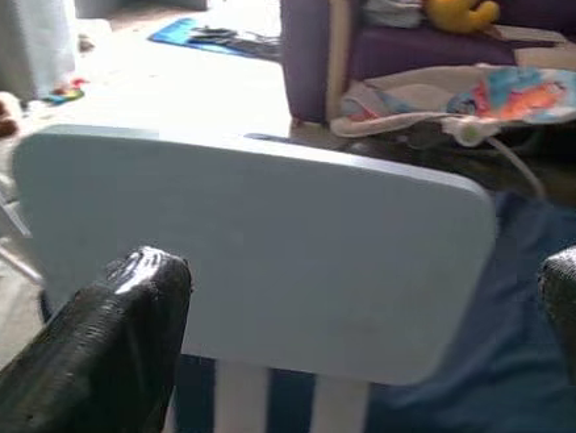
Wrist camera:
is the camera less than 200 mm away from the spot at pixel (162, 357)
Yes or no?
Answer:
yes
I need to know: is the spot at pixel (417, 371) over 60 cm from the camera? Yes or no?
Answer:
no
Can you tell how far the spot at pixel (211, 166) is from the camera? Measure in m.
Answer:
around 0.400 m
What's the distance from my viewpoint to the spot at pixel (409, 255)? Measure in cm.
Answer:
around 40.1 cm
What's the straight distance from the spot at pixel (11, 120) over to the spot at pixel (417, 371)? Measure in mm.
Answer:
around 1590 mm
